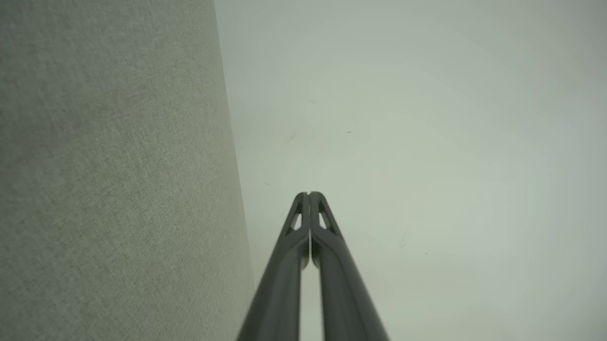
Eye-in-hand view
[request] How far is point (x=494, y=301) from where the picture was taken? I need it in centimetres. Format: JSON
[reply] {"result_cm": 84.3}
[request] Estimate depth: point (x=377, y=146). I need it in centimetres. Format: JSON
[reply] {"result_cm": 64.6}
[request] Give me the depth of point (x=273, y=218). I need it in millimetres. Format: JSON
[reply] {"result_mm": 784}
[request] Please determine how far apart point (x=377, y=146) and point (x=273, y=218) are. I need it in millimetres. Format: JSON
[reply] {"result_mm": 408}
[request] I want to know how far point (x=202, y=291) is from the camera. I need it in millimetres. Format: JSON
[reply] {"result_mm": 245}
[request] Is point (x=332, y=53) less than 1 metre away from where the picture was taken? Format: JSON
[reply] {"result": true}
